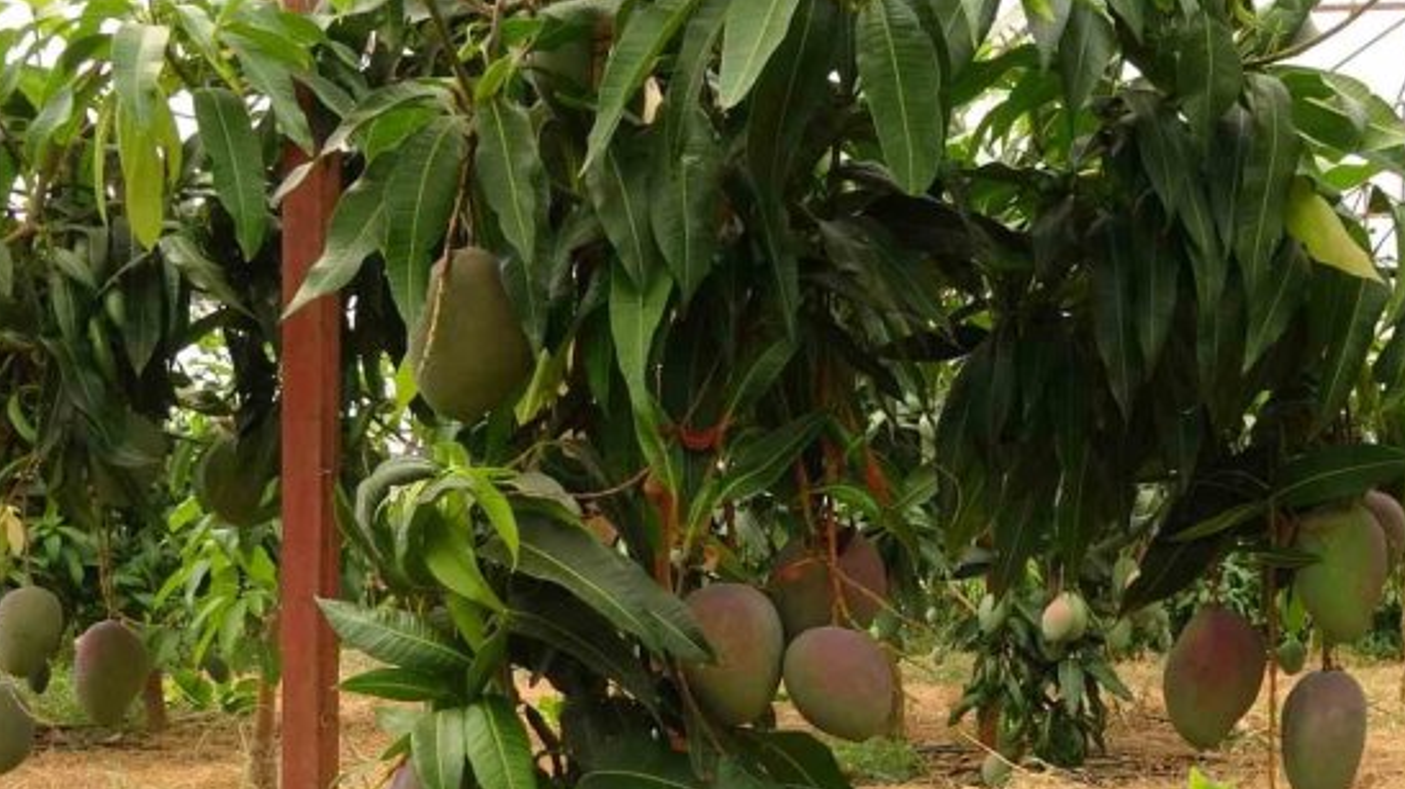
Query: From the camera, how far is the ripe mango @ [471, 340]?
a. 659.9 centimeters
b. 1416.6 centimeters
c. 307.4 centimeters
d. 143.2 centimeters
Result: d. 143.2 centimeters
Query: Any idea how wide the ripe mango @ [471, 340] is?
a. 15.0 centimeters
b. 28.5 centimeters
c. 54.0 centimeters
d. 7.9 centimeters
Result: d. 7.9 centimeters
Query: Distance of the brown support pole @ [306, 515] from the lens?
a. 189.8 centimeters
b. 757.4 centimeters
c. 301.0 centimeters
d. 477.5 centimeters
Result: a. 189.8 centimeters
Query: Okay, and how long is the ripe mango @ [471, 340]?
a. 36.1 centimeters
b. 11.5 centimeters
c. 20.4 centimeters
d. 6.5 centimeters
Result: b. 11.5 centimeters
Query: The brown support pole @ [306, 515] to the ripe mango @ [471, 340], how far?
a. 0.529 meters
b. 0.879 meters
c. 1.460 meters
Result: a. 0.529 meters
